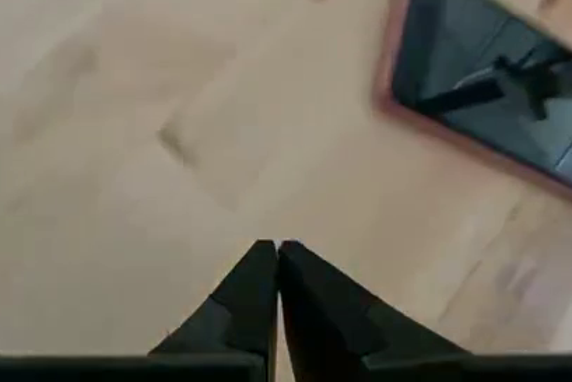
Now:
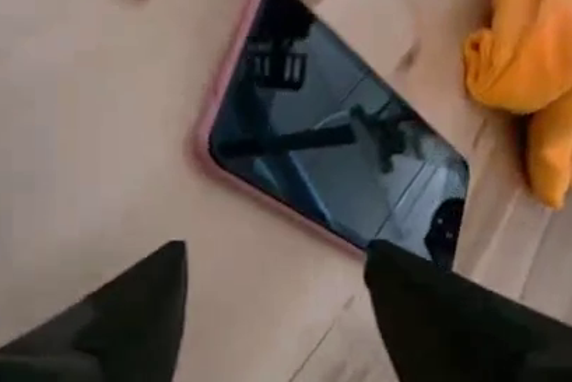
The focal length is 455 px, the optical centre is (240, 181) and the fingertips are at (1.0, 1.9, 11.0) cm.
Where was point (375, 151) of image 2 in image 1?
[526, 100]
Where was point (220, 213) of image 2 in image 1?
[401, 141]
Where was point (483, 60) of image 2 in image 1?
out of view
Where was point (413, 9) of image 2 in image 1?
out of view
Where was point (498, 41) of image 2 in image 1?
out of view
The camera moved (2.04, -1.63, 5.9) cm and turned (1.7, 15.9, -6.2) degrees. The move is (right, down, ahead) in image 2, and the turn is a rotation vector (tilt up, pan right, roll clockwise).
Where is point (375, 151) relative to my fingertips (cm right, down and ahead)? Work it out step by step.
In image 1: (526, 100)
Lens distortion: too large to triangulate
Depth by eye ≈ 19.2 cm
Right of the camera = (x - centre x) * depth / focal length = (375 - 240) * 19.2 / 455 = 5.7 cm
Down from the camera = (y - centre y) * depth / focal length = (151 - 181) * 19.2 / 455 = -1.3 cm
From the fingertips = (right, down, depth) - fingertips = (5.7, -1.3, 19.2) - (1.0, 1.9, 11.0) = (4.7, -3.2, 8.2) cm
Would the fingertips close on that exact spot? no
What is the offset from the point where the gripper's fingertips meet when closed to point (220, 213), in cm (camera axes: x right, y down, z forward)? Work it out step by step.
In image 1: (401, 141)
Lens distortion: small
Without the rotation = (401, 141) rotated by (-1.7, -15.9, 6.2) degrees = (271, 166)
Shift in x = 271 - 220 = 51 px
Pixels from centre = 271 - 240 = 31 px
Depth = (focal length * move right - pixels from centre * move ahead) / shift = (455 * 2.04 - 31 * 5.9) / 51 = (928.2 - 182.9) / 51 = 745.3 / 51 = 14.6 cm
Right of the camera = (x - centre x) * depth / focal length = (220 - 240) * 14.6 / 455 = -0.6 cm
Down from the camera = (y - centre y) * depth / focal length = (213 - 181) * 14.6 / 455 = 1.0 cm
From the fingertips = (right, down, depth) - fingertips = (-0.6, 1.0, 14.6) - (1.0, 1.9, 11.0) = (-1.6, -0.9, 3.6) cm
Would the fingertips close on that exact spot? no
